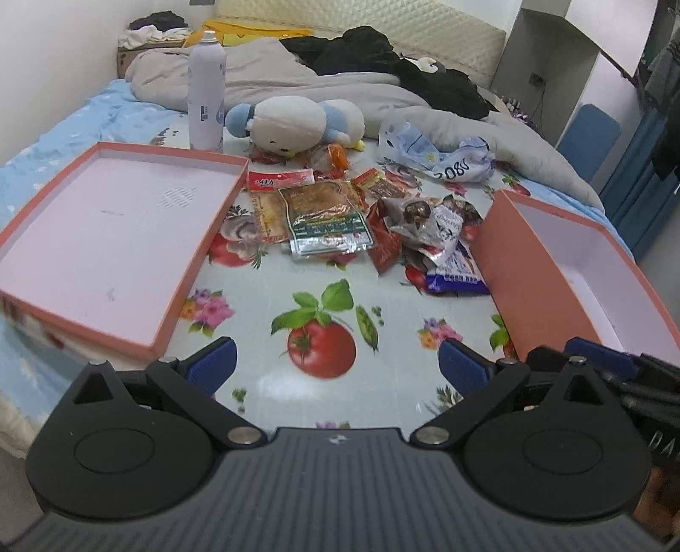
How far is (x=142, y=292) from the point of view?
29.4cm

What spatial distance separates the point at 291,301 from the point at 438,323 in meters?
0.17

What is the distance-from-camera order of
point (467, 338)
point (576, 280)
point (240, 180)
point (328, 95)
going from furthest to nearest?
point (328, 95) → point (576, 280) → point (240, 180) → point (467, 338)

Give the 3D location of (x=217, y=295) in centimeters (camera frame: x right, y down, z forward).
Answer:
(-13.1, 2.1, 32.2)

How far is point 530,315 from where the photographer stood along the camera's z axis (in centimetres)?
33.7

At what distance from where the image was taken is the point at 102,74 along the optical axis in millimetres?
1076

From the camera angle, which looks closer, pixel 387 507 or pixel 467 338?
pixel 387 507

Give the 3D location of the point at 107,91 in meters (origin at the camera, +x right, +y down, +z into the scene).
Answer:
(-0.755, -0.587, 0.687)

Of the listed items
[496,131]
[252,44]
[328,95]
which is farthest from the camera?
[252,44]

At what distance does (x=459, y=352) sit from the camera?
0.400ft

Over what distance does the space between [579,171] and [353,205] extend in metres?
1.80

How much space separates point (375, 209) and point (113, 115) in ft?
2.22

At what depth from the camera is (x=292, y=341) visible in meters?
0.31

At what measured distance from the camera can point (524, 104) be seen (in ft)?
5.78

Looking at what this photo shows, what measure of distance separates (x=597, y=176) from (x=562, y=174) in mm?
1645

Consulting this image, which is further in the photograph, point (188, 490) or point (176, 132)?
point (176, 132)

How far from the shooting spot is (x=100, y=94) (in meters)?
0.67

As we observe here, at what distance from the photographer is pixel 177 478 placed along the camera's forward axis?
4.3cm

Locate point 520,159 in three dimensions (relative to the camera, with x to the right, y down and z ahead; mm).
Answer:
(521, -332, 765)

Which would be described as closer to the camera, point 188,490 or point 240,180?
point 188,490

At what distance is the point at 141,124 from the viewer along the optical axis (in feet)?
1.83

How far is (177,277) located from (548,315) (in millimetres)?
421

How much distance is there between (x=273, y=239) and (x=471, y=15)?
2.11m
